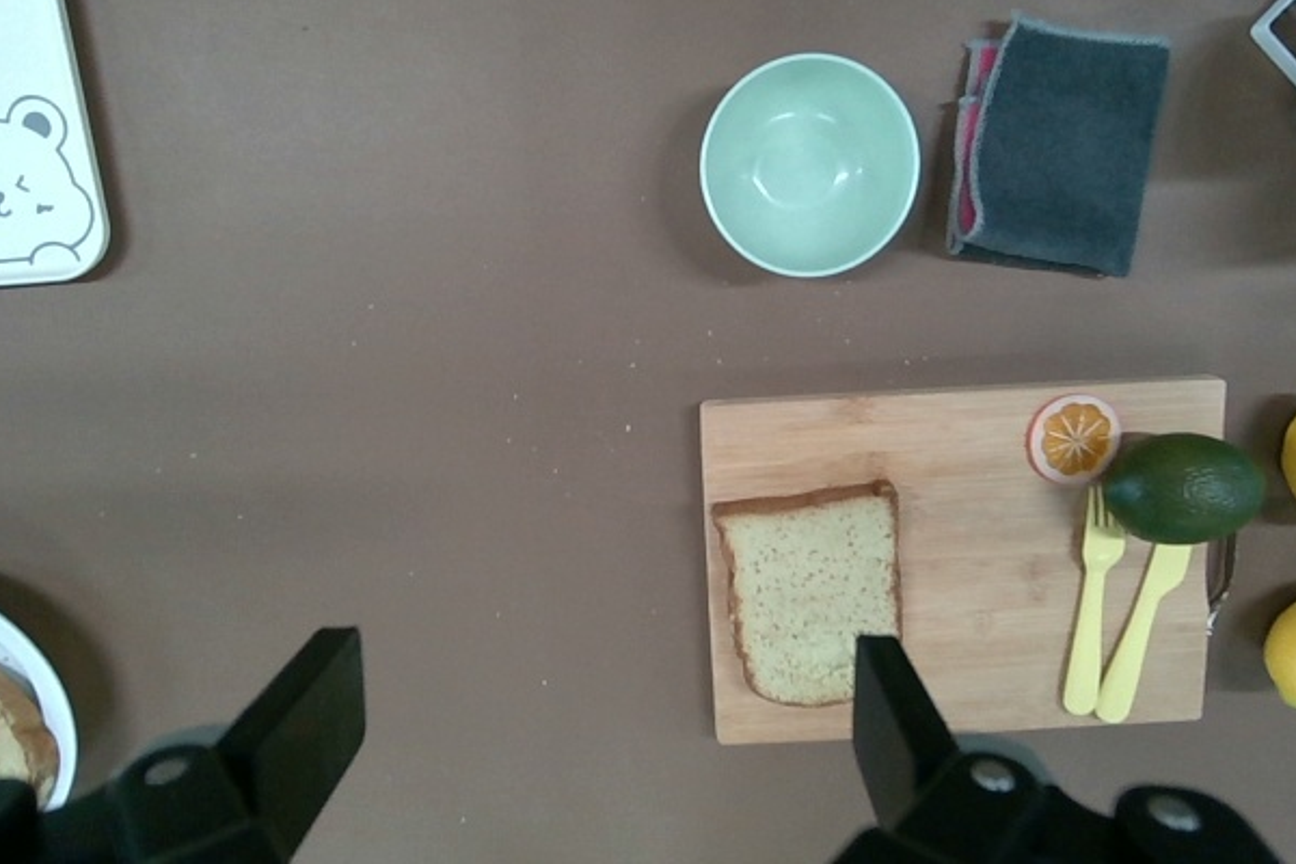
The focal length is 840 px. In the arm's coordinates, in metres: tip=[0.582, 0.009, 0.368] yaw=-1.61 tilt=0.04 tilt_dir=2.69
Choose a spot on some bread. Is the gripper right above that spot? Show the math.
Bread: at (813, 599)
Spot straight below the gripper: (657, 354)
Gap right in the picture ≈ 0.097 m
Gap up in the picture ≈ -0.155 m
Picture right, in the arm's axes = (cos(yaw), sin(yaw)) = (cos(-1.61), sin(-1.61)) = (-0.039, -0.999)
Picture up, in the arm's axes = (-sin(yaw), cos(yaw)) = (0.999, -0.039)
Move = gap right · picture right + gap up · picture up = 0.097 · (-0.039, -0.999) + (-0.155) · (0.999, -0.039) = (-0.159, -0.091) m
Target = tip + move = (0.582, 0.009) + (-0.159, -0.091) = (0.423, -0.082) m
Distance to move = √((-0.159)² + (-0.091)²) = 0.183 m
Lined up (within 0.02 m)? 0.183 ≥ 0.02, so no
